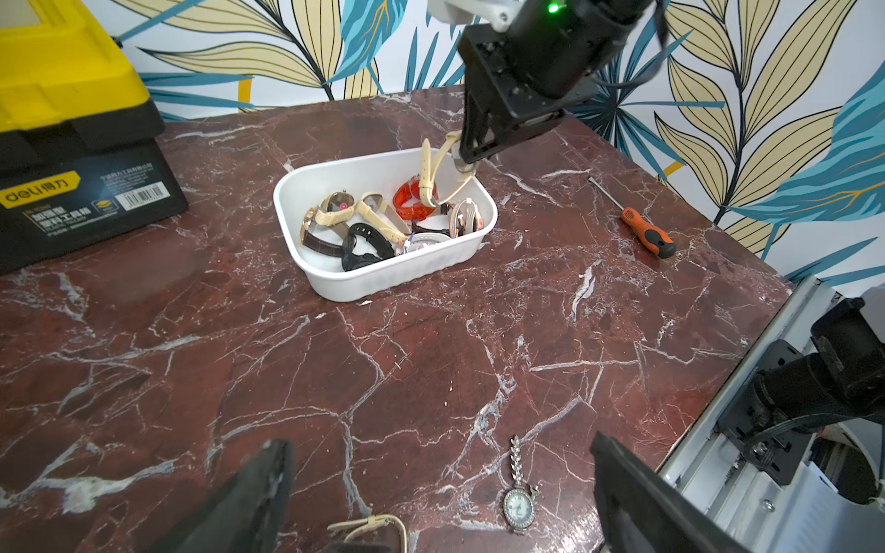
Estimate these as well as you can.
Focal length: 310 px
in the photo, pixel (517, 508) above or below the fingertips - Below.
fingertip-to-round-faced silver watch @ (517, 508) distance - 8.8 inches.
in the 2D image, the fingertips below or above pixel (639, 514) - Above.
